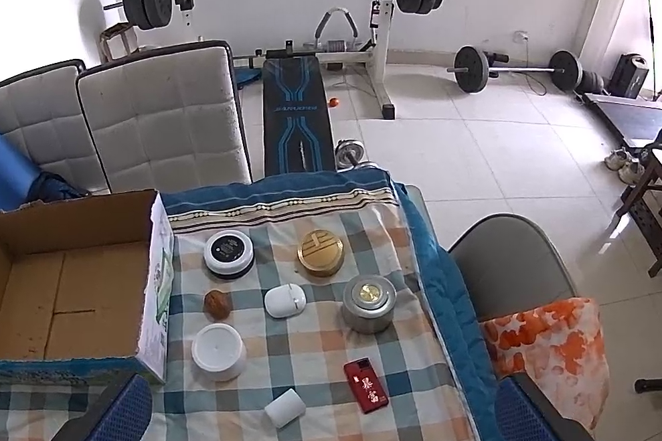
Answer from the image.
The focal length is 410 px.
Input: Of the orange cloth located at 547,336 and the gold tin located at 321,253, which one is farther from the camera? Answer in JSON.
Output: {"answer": "gold tin"}
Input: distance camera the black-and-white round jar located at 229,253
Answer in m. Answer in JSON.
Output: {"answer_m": 0.585}
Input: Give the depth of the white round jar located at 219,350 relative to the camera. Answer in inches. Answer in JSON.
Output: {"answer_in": 19.4}
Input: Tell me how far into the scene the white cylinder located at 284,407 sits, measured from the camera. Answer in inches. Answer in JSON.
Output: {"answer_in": 18.2}
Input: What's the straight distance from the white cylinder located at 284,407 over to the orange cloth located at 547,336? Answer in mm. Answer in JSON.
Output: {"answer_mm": 333}
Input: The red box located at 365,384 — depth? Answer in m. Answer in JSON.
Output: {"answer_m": 0.491}
